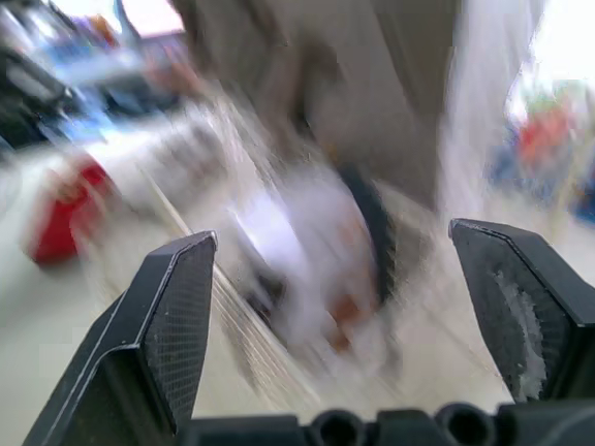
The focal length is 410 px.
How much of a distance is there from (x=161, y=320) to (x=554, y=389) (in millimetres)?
66

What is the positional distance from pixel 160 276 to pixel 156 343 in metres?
0.01

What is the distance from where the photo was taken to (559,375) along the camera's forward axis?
6.2 centimetres

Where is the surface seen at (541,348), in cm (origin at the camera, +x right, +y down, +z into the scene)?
(4.1, 2.1, 6.5)

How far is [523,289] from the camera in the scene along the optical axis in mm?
70

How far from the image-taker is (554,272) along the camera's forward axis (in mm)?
67

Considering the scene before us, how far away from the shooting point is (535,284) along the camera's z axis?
67mm

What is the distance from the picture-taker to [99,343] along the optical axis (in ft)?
0.20

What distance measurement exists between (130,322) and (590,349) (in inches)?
2.77

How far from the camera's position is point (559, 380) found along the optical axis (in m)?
0.06

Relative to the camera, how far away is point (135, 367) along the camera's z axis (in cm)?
6.1

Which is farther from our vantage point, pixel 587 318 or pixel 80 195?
pixel 80 195

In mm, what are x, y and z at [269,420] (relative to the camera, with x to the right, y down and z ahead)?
(-4, 25, 50)

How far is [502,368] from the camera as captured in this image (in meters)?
0.08

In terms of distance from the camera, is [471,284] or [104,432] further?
[471,284]

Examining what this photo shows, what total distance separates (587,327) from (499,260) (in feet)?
0.08

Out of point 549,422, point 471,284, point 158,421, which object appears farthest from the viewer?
point 471,284

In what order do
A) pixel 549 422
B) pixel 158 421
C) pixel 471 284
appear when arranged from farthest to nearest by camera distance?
pixel 471 284, pixel 158 421, pixel 549 422

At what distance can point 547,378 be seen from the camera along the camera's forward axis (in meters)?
0.06

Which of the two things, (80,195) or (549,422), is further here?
(80,195)

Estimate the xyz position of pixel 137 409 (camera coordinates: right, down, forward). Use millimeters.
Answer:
(-25, 30, 64)
